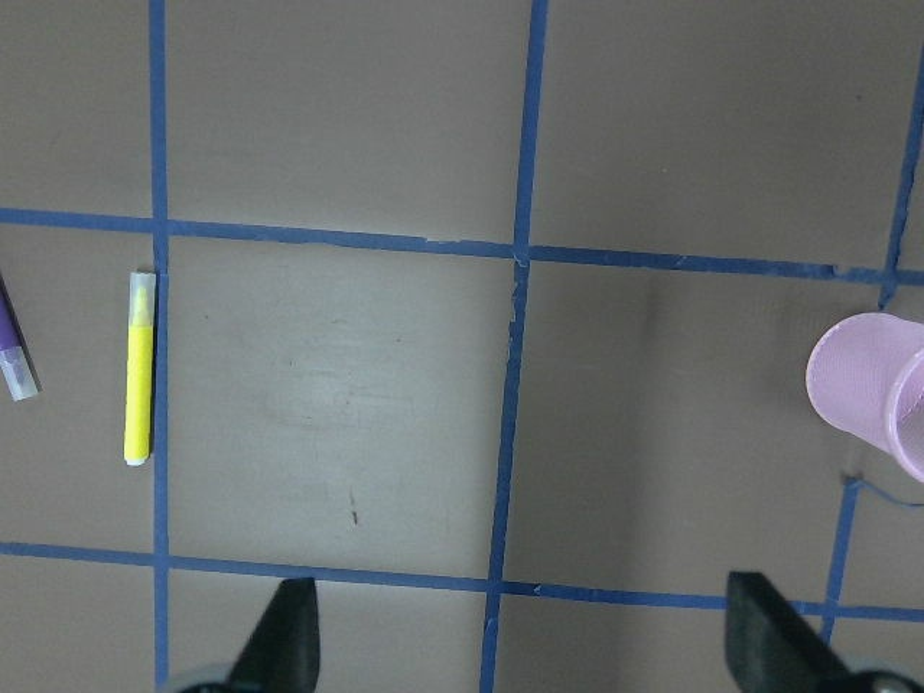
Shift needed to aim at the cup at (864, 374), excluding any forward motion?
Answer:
right 21.3 cm; up 1.8 cm
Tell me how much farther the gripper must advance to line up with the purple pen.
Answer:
29.7 cm
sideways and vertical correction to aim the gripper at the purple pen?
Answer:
left 32.3 cm; up 1.3 cm
